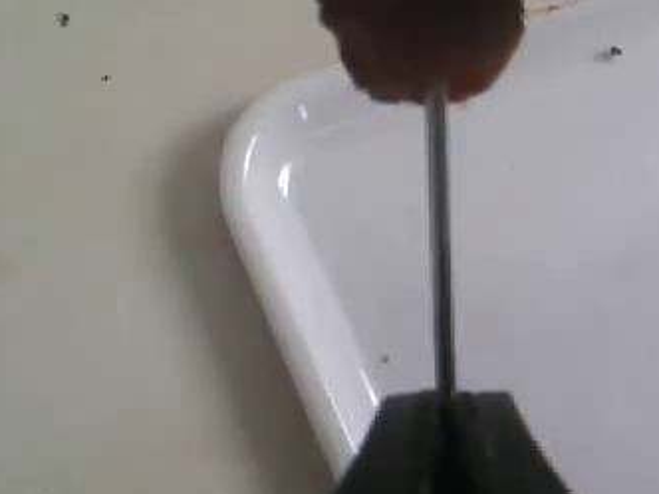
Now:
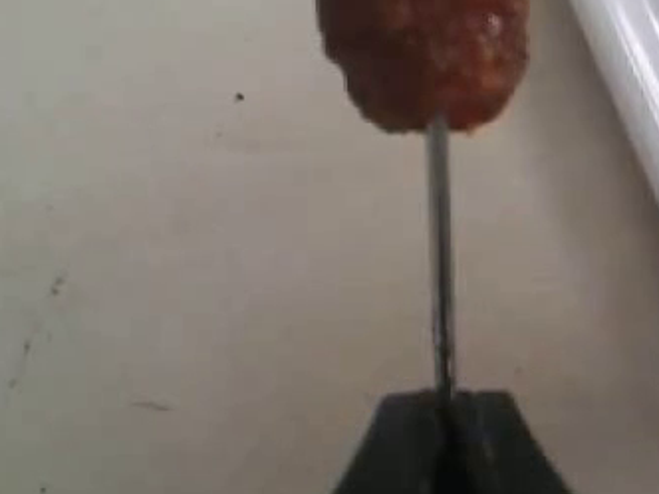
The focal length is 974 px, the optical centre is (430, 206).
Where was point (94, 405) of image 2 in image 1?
out of view
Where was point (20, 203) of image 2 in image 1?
out of view
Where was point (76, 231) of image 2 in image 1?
out of view
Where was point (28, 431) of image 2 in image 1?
out of view
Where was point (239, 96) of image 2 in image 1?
out of view
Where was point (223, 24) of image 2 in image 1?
out of view
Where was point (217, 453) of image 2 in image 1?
out of view
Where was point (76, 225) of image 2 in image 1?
out of view
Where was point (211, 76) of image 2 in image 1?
out of view
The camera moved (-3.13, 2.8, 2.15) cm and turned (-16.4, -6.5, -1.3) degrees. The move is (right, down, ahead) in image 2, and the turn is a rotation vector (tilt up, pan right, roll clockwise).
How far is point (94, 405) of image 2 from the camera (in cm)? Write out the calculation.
In image 1: out of view, so can't triangulate
Depth by eye ≈ 19.4 cm
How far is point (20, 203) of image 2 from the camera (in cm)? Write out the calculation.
In image 1: out of view, so can't triangulate
Depth by eye ≈ 19.6 cm
